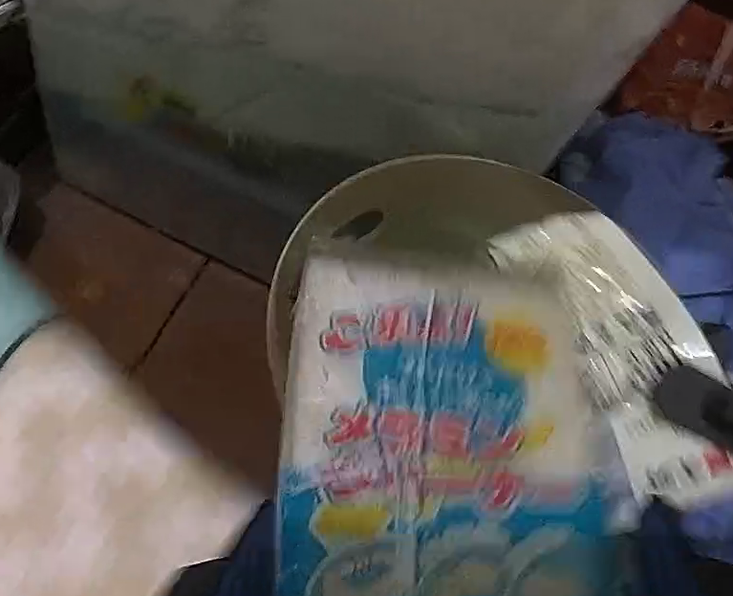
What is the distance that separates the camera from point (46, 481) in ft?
0.47

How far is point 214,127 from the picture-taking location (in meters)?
0.34

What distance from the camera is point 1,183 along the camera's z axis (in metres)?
0.38

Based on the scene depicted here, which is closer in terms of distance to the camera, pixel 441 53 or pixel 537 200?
pixel 441 53

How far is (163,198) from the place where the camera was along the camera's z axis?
0.43m

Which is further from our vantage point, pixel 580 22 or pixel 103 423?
pixel 580 22

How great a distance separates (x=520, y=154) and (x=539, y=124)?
23 mm

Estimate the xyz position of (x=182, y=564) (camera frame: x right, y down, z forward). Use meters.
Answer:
(-0.051, 0.067, 0.137)

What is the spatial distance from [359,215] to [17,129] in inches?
14.27

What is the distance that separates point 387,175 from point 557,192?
0.09 metres

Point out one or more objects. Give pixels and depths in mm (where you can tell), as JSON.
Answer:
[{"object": "wrapper", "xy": [623, 336]}, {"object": "sponge packet", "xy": [446, 537]}, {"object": "storage tub", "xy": [327, 1], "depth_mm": 252}]

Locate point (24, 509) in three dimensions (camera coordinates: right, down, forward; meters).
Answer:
(-0.098, 0.054, 0.136)

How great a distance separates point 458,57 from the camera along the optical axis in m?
0.26

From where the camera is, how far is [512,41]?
240mm

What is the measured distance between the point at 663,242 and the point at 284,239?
40.7 cm

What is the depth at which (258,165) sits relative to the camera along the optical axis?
0.35 meters

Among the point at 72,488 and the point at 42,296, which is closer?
the point at 72,488

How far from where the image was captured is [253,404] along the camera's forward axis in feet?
1.42
